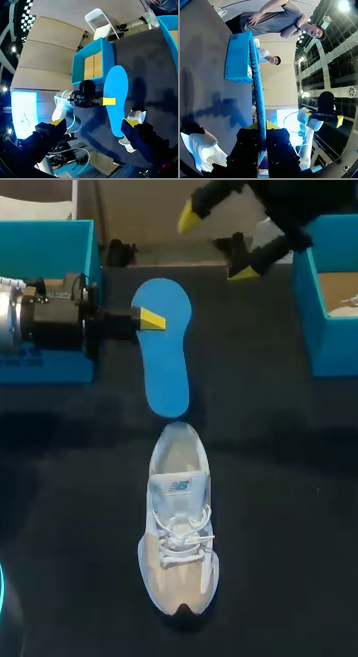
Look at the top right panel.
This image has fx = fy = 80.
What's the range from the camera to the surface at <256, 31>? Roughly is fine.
It's roughly 68 centimetres from the lens.
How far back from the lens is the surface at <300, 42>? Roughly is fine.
Roughly 503 centimetres from the viewpoint.
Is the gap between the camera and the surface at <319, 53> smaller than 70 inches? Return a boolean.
False
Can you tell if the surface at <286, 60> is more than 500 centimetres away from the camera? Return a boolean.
False
